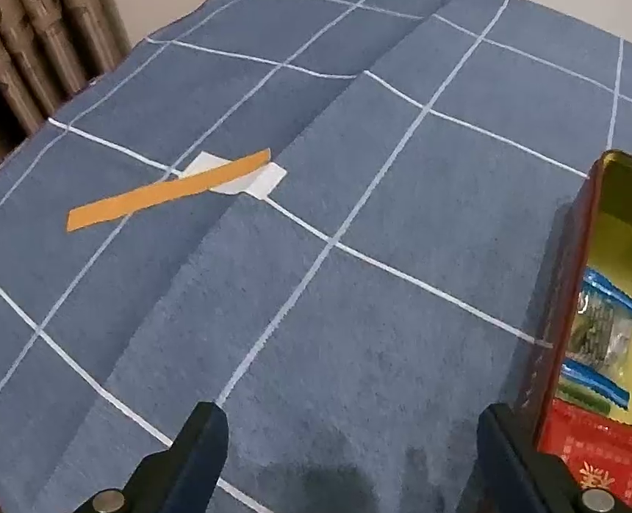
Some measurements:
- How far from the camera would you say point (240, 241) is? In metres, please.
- The camera's distance to point (240, 241) comes out to 0.217m.
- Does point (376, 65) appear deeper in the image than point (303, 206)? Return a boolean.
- true
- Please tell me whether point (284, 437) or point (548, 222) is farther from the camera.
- Of point (284, 437) and point (548, 222), the one sitting further away is point (548, 222).
